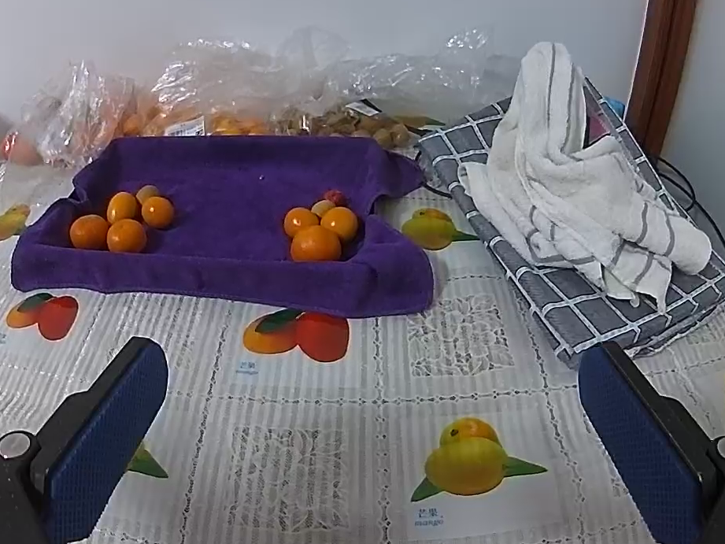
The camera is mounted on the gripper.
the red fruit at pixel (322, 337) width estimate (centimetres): 4.2
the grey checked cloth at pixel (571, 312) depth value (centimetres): 34.6
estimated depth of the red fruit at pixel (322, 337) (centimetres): 36.5
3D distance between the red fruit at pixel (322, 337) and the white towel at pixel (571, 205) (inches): 9.1
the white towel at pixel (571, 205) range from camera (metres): 0.385
